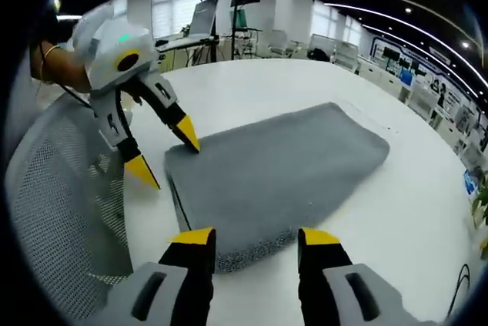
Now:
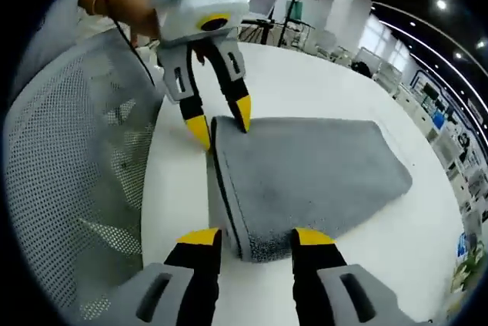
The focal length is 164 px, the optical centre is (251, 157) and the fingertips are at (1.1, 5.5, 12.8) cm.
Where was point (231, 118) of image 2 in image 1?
[181, 144]
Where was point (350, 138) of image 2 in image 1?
[311, 125]
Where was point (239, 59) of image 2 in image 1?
[167, 86]
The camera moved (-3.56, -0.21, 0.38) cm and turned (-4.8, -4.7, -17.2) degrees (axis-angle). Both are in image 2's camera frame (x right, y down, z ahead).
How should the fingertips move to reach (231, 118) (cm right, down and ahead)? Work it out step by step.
In image 1: (181, 144)
Lens distortion: too large to triangulate
Estimated depth ~ 21.0 cm
Right of the camera ~ -2.7 cm
Down from the camera ~ -5.1 cm
From the fingertips = (right, down, depth) - fingertips = (-2.7, -5.1, 21.0) - (1.1, 5.5, 12.8) = (-3.8, -10.6, 8.2) cm
Between the fingers? no
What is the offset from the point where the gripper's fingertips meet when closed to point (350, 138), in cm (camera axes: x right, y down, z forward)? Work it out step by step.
In image 1: (311, 125)
Lens distortion: too large to triangulate
Estimated depth ~ 23.9 cm
Right of the camera ~ 16.7 cm
Down from the camera ~ -3.2 cm
From the fingertips = (right, down, depth) - fingertips = (16.7, -3.2, 23.9) - (1.1, 5.5, 12.8) = (15.6, -8.7, 11.1) cm
Between the fingers? no
